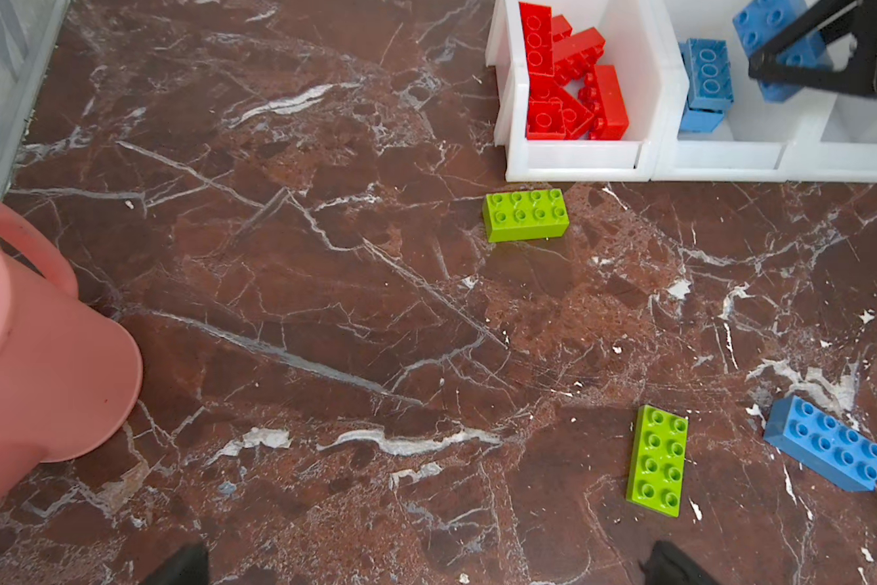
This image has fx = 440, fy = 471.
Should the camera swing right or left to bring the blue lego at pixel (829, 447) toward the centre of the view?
right

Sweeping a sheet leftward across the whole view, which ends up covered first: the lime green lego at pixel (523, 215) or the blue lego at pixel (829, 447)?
the blue lego

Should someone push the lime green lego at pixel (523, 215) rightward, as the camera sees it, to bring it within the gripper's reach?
no

